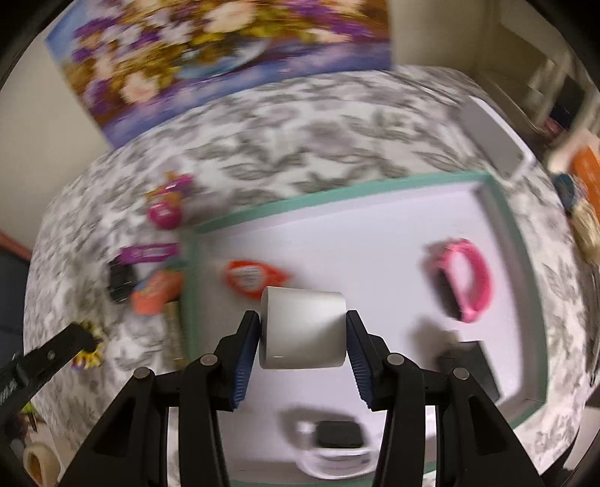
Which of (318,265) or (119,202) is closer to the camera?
(318,265)

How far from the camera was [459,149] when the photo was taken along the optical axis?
19.9cm

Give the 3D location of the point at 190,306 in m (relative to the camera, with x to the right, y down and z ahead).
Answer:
(-0.087, 0.039, 0.167)

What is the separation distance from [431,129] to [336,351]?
26.7 cm

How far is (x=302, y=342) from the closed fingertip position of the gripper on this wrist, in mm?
22

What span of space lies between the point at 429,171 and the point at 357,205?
95mm

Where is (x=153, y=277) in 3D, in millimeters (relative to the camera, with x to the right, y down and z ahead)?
(-137, 19, 185)

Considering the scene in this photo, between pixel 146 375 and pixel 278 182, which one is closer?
pixel 146 375

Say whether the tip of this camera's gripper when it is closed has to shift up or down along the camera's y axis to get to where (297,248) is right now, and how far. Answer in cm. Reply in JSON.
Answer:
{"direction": "up", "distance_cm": 4.4}

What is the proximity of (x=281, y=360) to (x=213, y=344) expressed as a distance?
101 millimetres

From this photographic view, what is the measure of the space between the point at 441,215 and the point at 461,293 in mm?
78

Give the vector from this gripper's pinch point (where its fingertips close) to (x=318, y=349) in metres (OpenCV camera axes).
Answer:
(0.009, 0.009, -0.022)

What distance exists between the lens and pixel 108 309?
0.21 m

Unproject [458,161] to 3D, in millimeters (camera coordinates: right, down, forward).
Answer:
(177, -106, 194)

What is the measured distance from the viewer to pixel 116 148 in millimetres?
342

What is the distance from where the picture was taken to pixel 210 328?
182mm

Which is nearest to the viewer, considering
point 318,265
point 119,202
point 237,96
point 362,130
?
point 318,265

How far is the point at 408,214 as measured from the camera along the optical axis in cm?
18.3

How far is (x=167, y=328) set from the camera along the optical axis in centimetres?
17.0

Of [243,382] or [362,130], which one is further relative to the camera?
[362,130]

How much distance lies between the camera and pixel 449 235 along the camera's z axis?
0.17m

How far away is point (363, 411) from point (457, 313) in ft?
0.35

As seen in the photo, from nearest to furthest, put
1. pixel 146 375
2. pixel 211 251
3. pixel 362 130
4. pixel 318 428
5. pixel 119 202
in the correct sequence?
pixel 146 375 → pixel 318 428 → pixel 211 251 → pixel 362 130 → pixel 119 202

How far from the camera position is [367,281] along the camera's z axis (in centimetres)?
17.2

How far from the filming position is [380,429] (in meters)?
0.13

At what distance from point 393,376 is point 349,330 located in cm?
3.8

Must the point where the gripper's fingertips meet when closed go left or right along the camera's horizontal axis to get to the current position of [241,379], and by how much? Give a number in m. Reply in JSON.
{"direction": "left", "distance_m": 0.023}
